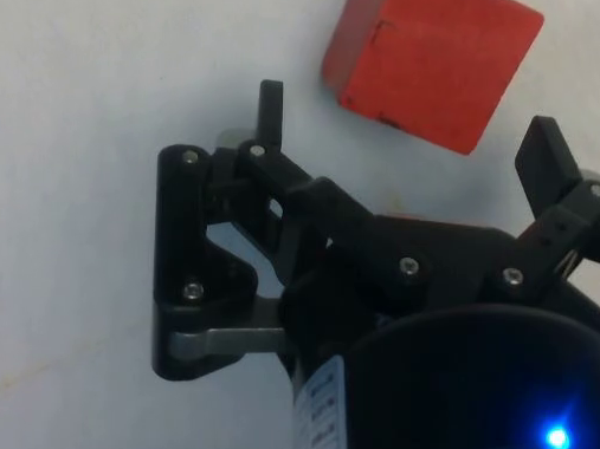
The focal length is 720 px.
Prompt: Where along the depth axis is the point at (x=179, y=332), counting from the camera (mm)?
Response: About 157 mm

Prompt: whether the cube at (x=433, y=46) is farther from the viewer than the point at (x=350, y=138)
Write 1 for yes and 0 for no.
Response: 0

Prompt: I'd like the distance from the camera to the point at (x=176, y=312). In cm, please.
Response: About 15.5 cm

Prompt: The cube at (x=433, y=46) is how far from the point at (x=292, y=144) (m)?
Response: About 0.080 m

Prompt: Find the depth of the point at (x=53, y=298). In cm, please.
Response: About 29.4 cm

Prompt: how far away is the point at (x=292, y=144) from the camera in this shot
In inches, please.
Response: About 10.9 in

